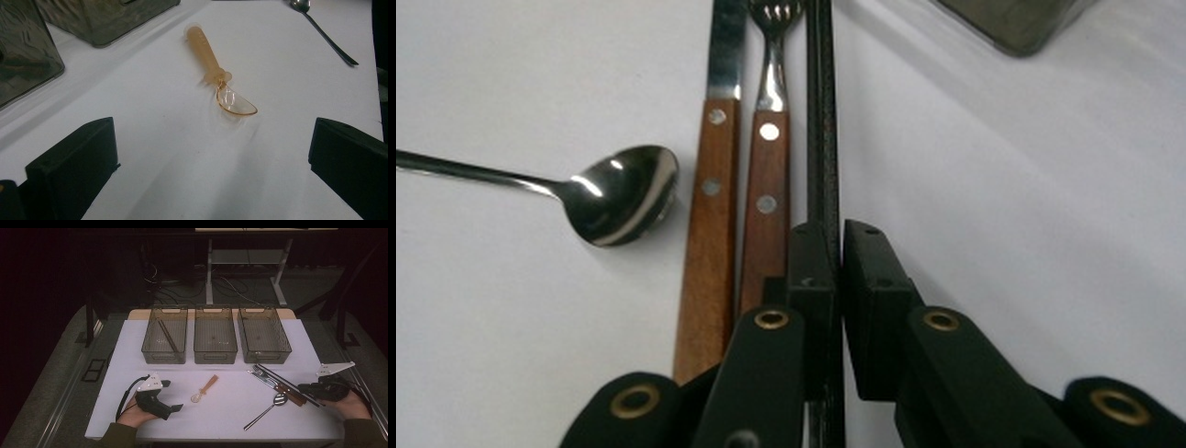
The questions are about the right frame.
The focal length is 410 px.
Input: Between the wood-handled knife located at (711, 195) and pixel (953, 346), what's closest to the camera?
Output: pixel (953, 346)
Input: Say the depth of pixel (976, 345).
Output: That's 62 mm.
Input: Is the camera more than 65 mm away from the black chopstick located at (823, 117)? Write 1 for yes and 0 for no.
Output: 1
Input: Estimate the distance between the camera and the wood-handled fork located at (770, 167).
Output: 134 mm or so.
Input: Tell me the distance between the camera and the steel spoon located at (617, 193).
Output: Approximately 125 mm.
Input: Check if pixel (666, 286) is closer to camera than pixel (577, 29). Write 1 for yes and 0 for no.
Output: 1
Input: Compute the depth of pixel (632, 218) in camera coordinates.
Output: Roughly 124 mm from the viewpoint.
